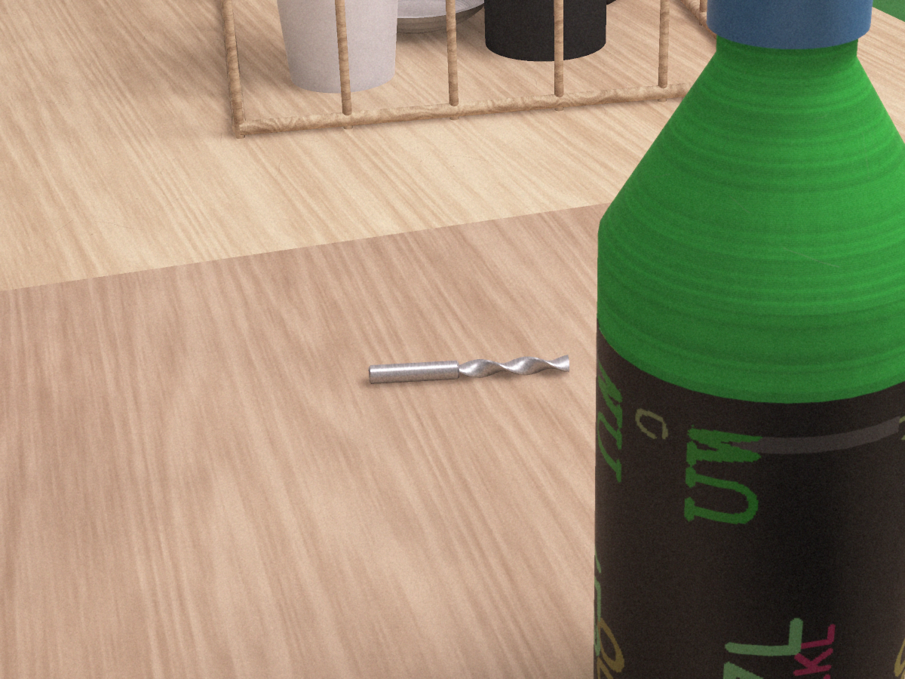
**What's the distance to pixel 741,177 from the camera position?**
305 millimetres.

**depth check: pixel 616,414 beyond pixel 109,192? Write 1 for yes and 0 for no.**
0

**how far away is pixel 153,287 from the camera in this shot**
608 millimetres.

